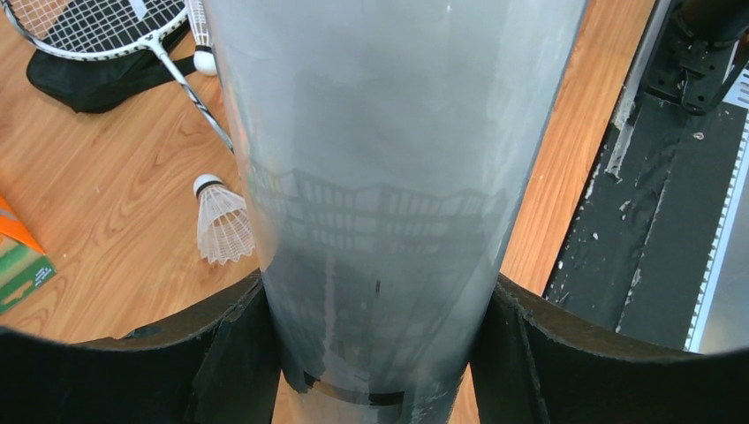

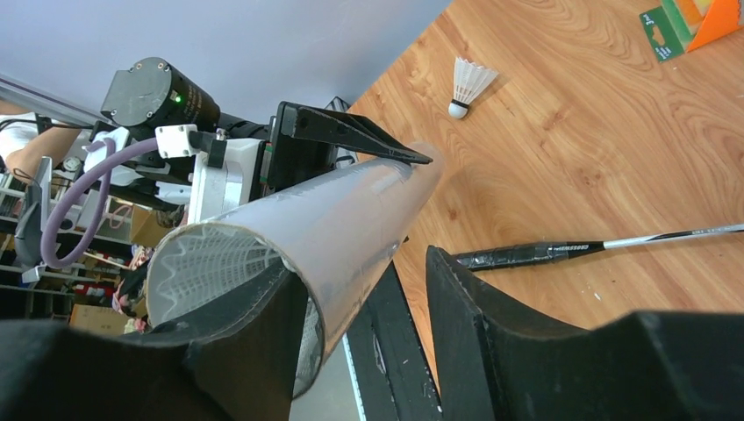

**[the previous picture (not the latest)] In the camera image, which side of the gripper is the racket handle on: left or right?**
left

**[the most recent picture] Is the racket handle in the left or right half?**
right

